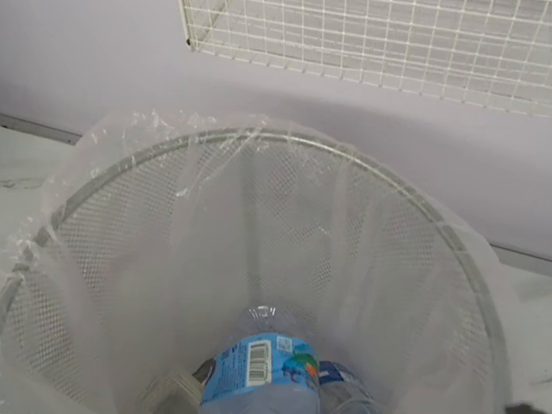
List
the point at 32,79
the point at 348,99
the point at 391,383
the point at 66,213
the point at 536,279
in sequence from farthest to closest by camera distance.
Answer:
the point at 32,79
the point at 536,279
the point at 348,99
the point at 391,383
the point at 66,213

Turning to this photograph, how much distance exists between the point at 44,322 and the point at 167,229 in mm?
105

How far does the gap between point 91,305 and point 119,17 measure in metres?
0.362

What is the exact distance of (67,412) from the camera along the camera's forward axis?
0.270 meters

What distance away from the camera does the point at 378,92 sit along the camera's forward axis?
553 millimetres

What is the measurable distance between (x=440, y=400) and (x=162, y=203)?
20.7 centimetres

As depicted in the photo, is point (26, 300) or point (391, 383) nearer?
point (26, 300)

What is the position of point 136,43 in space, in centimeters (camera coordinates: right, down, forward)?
(-17.0, -18.7, 61.0)

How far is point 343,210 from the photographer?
36.3 cm

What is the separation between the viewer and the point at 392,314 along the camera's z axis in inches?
14.89

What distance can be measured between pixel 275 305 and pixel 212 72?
27.3 cm

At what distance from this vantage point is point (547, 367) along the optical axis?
1.829ft

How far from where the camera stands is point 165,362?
48.1cm

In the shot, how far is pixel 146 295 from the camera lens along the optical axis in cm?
41.3

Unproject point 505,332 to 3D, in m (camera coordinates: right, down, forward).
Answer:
(0.112, 0.056, 0.271)

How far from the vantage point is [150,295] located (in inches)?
16.41

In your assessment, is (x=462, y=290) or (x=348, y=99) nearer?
(x=462, y=290)

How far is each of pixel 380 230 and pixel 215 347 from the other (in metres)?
0.238

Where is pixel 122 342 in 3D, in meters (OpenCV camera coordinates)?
(-0.119, 0.095, 0.412)

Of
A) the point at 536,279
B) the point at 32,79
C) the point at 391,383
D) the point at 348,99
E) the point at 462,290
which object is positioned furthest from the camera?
the point at 32,79

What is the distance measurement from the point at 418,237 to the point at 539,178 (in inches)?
12.29

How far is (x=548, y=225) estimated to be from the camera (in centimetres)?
61.4
